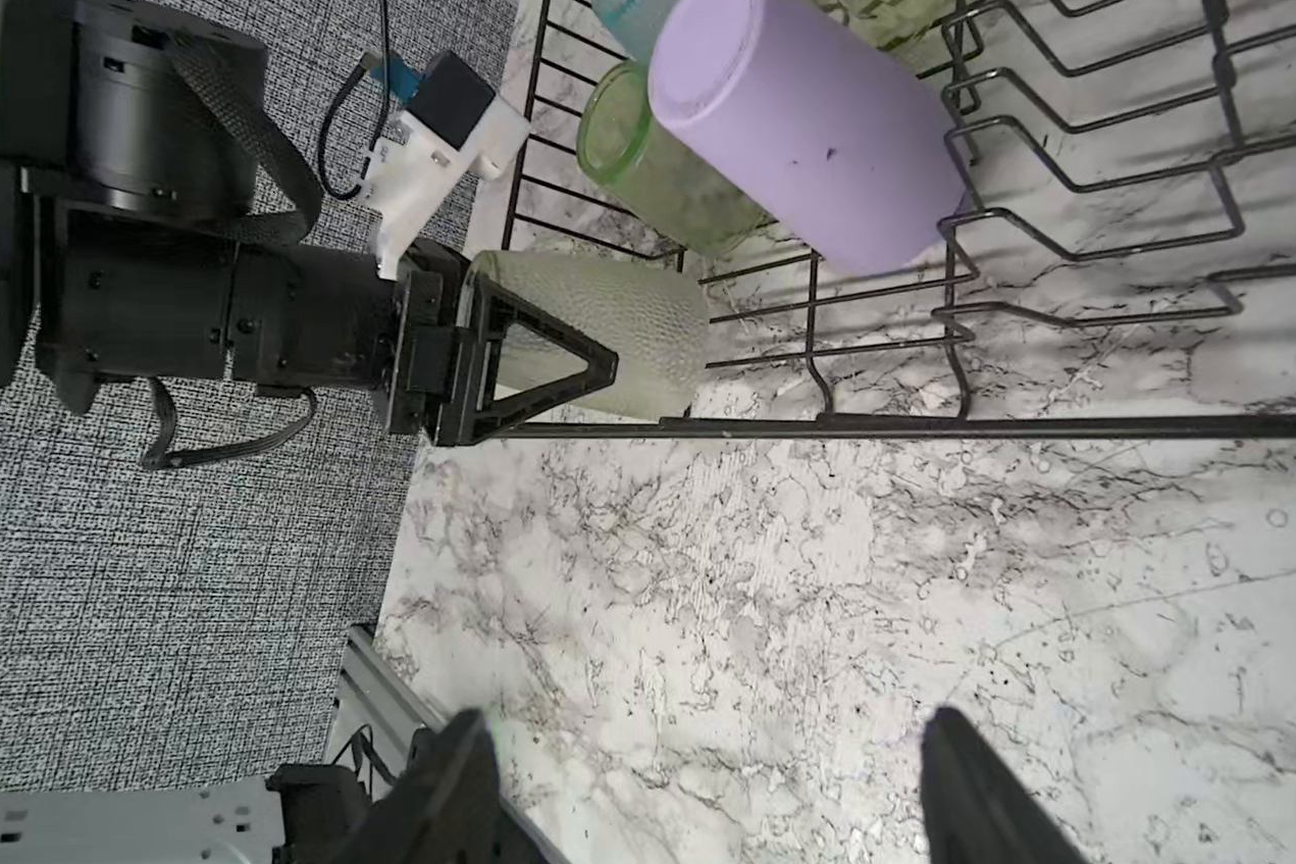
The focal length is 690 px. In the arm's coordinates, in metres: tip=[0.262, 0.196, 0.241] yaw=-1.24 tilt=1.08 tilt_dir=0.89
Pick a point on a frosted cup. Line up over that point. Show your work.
Frosted cup: at (630, 324)
Spot straight below the gripper: (1139, 684)
Error right in the image ≈ -0.171 m
Error up in the image ≈ 0.155 m
Image right, in the arm's axes = (cos(yaw), sin(yaw)) = (cos(-1.24), sin(-1.24)) = (0.325, -0.946)
Image up, in the arm's axes = (-sin(yaw), cos(yaw)) = (0.946, 0.325)
Move = error right × image right + error up × image up = -0.171 × (0.325, -0.946) + 0.155 × (0.946, 0.325) = (0.091, 0.212) m
Goal = tip + move = (0.262, 0.196) + (0.091, 0.212) = (0.353, 0.408) m
Length of the move = √(0.091² + 0.212²) = 0.231 m
Lined up to begin with (within 0.02 m)? 0.231 ≥ 0.02, so no
